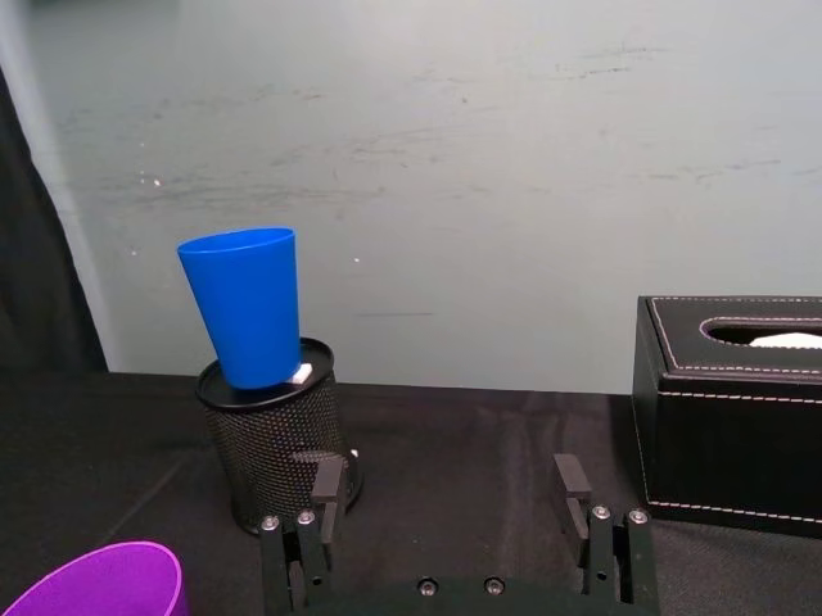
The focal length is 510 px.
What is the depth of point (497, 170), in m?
0.672
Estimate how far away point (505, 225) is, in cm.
69.6
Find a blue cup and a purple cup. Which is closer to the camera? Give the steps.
Blue cup: at (240, 272), depth ≈ 24.8 cm
Purple cup: at (132, 578), depth ≈ 20.0 cm
Comparison: 20.0 < 24.8
Closer: purple cup
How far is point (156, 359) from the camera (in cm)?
94.9
